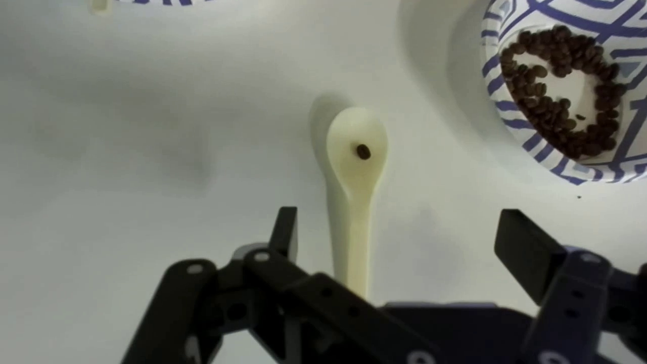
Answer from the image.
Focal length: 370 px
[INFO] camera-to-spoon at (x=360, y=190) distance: 21.1 cm
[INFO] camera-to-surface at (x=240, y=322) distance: 11.5 cm
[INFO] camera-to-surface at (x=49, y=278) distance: 17.3 cm
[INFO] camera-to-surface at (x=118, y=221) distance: 18.4 cm
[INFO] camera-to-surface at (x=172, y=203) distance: 19.1 cm
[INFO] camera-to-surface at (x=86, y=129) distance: 18.9 cm
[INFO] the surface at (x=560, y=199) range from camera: 24.5 cm
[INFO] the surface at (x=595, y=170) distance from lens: 21.0 cm
